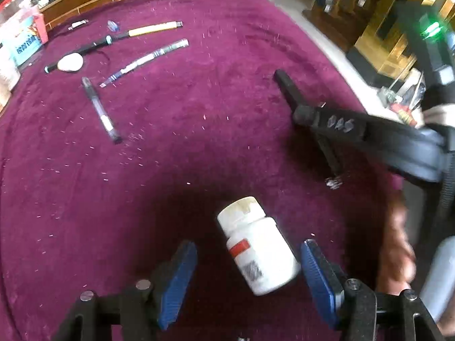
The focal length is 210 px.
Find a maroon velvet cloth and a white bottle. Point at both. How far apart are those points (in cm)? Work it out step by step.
Maroon velvet cloth: at (87, 212), depth ≈ 13.4 cm
White bottle: at (265, 259), depth ≈ 11.4 cm
Gap in the image plane ≈ 14.5 cm
Depth gap = 13.4 − 11.4 = 2.0 cm
Total distance = √(gap in the image plane² + depth gap²) = √(14.5² + 2.0²) = 14.6 cm
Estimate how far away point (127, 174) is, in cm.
15.2
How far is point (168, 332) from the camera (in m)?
0.112
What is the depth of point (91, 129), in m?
0.163
